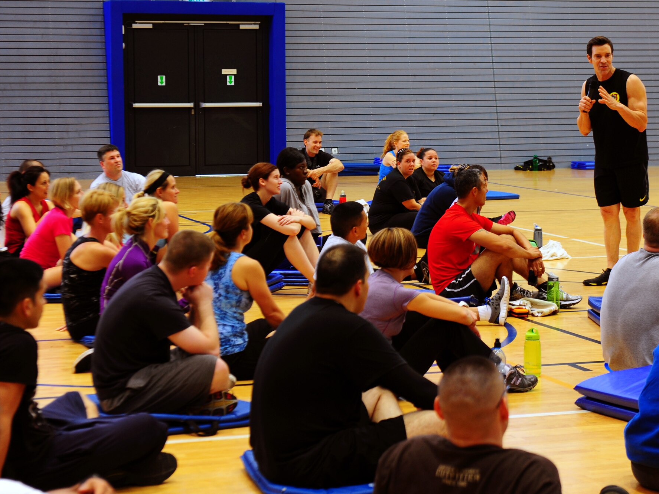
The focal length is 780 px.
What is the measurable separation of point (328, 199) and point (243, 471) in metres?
8.85

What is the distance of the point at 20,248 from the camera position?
7116 millimetres

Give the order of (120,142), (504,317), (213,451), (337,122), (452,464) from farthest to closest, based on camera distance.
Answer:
(337,122), (120,142), (504,317), (213,451), (452,464)

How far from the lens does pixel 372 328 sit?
9.43 feet

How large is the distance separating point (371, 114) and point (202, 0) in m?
4.66

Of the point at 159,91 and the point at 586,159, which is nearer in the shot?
the point at 159,91

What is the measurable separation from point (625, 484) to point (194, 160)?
14233 mm

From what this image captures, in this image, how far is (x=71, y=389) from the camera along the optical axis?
4.57 m

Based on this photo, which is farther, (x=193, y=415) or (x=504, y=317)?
(x=504, y=317)

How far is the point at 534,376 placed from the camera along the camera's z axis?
463cm

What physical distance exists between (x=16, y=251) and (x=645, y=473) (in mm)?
5748

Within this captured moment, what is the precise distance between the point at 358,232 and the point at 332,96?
13.0 meters

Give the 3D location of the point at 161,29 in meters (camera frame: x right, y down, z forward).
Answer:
(-3.40, -4.41, 15.74)

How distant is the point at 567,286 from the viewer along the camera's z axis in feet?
24.2

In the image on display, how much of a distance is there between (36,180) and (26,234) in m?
0.51

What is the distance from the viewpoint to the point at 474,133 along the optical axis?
18646mm

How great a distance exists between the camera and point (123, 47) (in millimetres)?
15543

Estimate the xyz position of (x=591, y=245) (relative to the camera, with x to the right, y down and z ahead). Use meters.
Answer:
(3.17, -0.02, 9.50)

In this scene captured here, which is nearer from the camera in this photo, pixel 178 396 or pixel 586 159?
pixel 178 396

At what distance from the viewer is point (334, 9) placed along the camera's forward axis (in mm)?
17505

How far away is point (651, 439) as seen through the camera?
121 inches

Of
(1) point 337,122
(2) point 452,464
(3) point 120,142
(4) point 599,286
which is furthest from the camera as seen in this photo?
(1) point 337,122

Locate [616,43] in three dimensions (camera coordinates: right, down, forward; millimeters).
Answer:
(6966, -4931, 19103)
